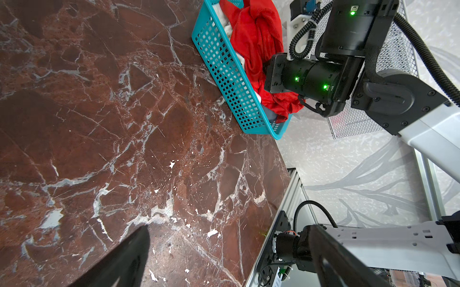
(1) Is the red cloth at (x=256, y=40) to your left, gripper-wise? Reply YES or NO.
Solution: NO.
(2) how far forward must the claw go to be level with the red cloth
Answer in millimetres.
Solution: 357
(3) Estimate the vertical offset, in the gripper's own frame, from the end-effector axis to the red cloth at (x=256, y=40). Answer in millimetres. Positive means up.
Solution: 118
